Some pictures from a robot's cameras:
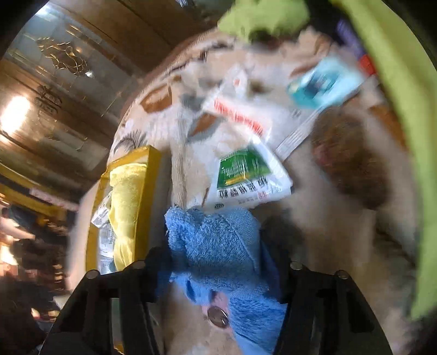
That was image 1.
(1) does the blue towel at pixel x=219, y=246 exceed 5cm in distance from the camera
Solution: Yes.
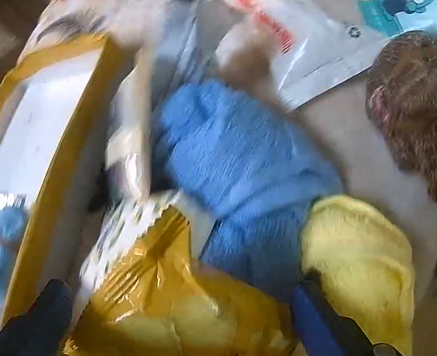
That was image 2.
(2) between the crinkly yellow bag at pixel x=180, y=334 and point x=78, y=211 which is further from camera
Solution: Point x=78, y=211.
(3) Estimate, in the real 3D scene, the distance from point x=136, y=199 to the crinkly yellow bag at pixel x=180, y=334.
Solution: Approximately 7.0cm.
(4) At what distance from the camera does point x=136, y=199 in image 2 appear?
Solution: Approximately 14.3cm.
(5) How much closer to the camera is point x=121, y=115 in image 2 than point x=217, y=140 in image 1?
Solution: 3.8cm.
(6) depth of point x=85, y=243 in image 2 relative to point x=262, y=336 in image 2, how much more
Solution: Approximately 10.5cm.
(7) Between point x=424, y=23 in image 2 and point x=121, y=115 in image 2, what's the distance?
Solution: Approximately 17.3cm.
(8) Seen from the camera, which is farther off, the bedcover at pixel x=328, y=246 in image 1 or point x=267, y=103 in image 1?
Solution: Point x=267, y=103 in image 1.
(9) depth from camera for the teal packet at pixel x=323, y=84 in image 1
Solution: Approximately 11.5cm.
